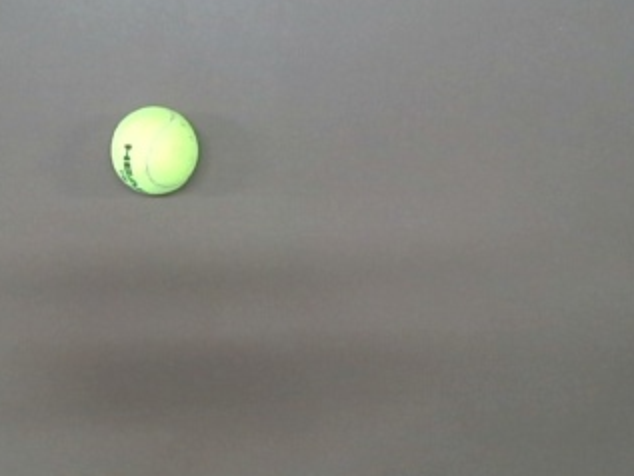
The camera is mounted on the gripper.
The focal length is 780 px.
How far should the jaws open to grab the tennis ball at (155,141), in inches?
2.5 inches, roughly.
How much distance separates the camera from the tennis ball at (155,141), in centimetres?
Roughly 56.6 centimetres.
